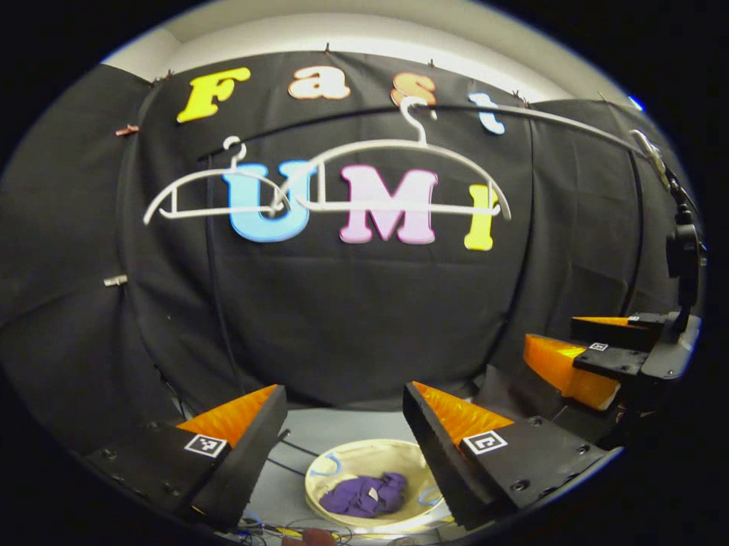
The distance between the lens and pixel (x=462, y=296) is 38.4 in.
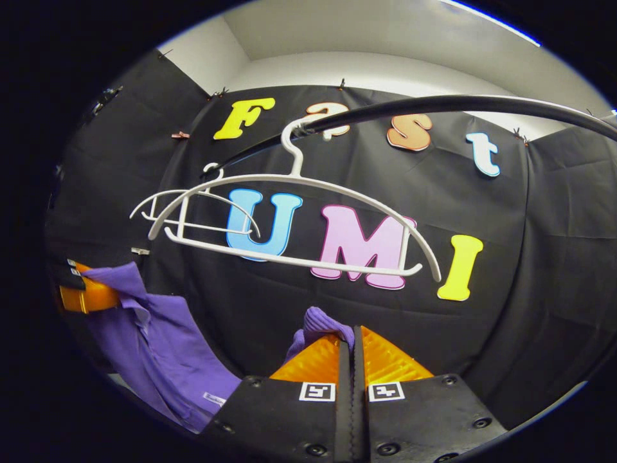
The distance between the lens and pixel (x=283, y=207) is 30.1 in.
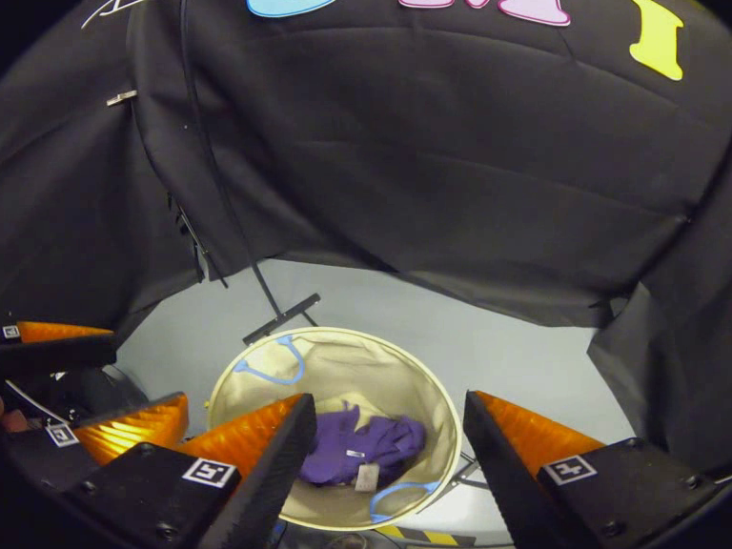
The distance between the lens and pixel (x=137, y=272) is 42.3 in.
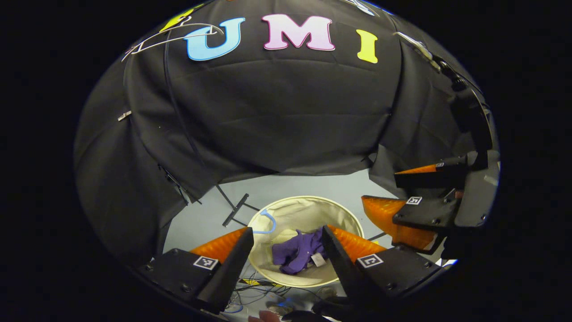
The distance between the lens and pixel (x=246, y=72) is 20.0 in.
